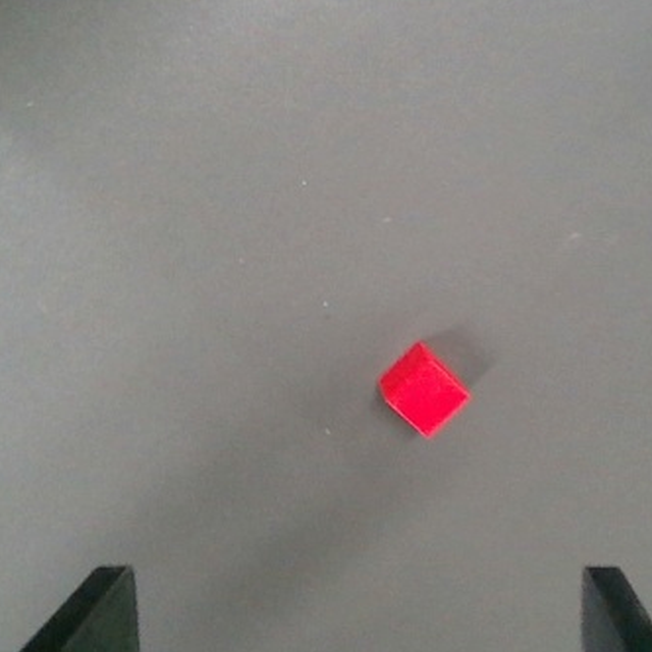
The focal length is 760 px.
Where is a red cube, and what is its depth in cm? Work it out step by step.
Pixel: (421, 387)
Opposite edges: (396, 364), (449, 416)
Size in the image = sqrt((449 - 396)**2 + (416 - 364)**2) = 74 px
Real size ~ 4.4 cm
Distance from the camera = focal length * real size / size in the image = 760 * 4.4 / 74 = 45.2 cm
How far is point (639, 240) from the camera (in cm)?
47.1
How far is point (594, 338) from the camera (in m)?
0.48
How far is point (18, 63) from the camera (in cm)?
38.3
